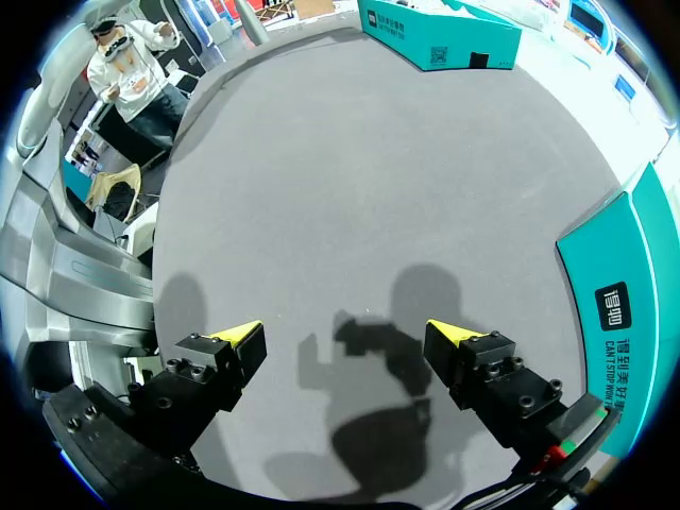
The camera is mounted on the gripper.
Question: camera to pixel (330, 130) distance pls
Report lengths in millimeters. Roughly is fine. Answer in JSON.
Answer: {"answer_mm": 318}

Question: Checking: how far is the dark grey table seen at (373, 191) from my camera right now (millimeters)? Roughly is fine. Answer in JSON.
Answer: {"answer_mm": 268}

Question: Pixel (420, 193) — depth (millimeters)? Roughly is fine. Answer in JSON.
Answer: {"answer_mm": 256}

